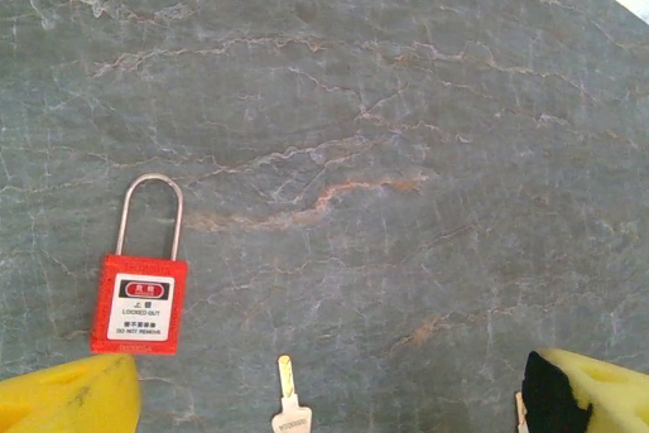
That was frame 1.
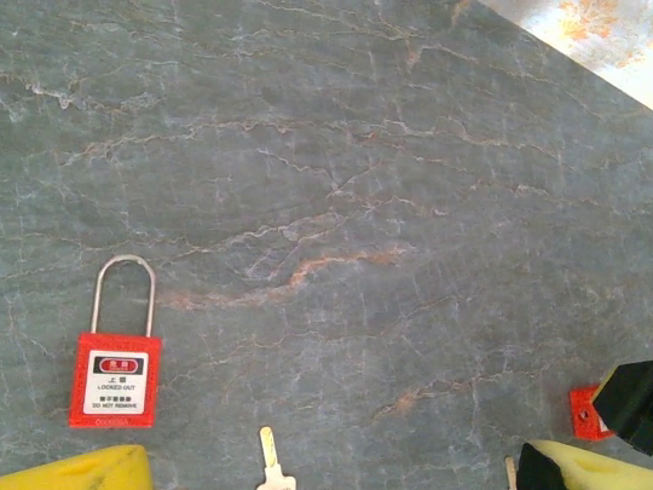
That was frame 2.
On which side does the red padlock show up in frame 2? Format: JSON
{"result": "left"}
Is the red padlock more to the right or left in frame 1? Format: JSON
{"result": "left"}
